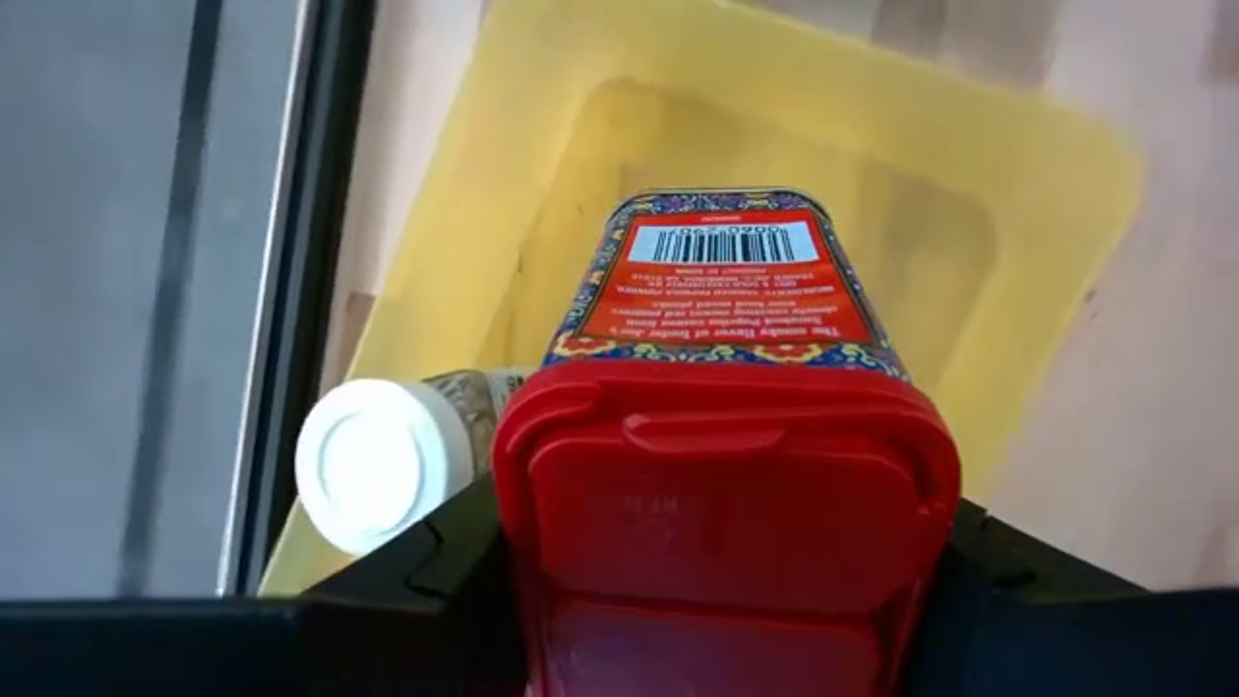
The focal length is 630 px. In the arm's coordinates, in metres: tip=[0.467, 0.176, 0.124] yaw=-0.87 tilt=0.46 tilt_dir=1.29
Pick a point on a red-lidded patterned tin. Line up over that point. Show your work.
Red-lidded patterned tin: at (721, 388)
Spot straight below the gripper: (682, 464)
Offset right in the image: about 0.013 m
Offset up in the image: about 0.014 m
Image right, in the arm's axes = (cos(yaw), sin(yaw)) = (cos(-0.87), sin(-0.87)) = (0.645, -0.764)
Image up, in the arm's axes = (-sin(yaw), cos(yaw)) = (0.764, 0.645)
Move = offset right * image right + offset up * image up = 0.013 * (0.645, -0.764) + 0.014 * (0.764, 0.645) = (0.019, -0.001) m
Target = tip + move = (0.467, 0.176) + (0.019, -0.001) = (0.486, 0.175) m
Length of the move = sqrt(0.019^2 + (-0.001)^2) = 0.019 m
Lined up before moving (within 0.02 m)? 0.019 < 0.02, so yes
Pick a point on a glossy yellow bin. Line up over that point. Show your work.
Glossy yellow bin: at (1007, 213)
Spot straight below the gripper: (682, 464)
Offset right in the image: about 0.090 m
Offset up in the image: about 0.072 m
Image right, in the arm's axes = (cos(yaw), sin(yaw)) = (cos(-0.87), sin(-0.87)) = (0.645, -0.764)
Image up, in the arm's axes = (-sin(yaw), cos(yaw)) = (0.764, 0.645)
Move = offset right * image right + offset up * image up = 0.090 * (0.645, -0.764) + 0.072 * (0.764, 0.645) = (0.113, -0.022) m
Target = tip + move = (0.467, 0.176) + (0.113, -0.022) = (0.580, 0.154) m
Length of the move = sqrt(0.113^2 + (-0.022)^2) = 0.115 m
Lined up before moving (within 0.02 m)? 0.115 >= 0.02, so no
